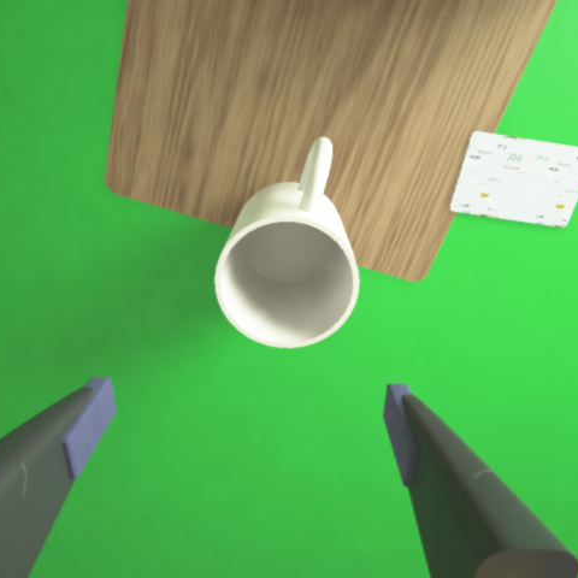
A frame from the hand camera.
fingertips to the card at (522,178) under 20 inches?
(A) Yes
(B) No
A
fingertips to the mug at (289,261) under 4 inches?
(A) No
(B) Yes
A
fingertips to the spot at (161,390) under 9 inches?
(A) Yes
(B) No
B
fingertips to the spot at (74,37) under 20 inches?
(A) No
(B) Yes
B
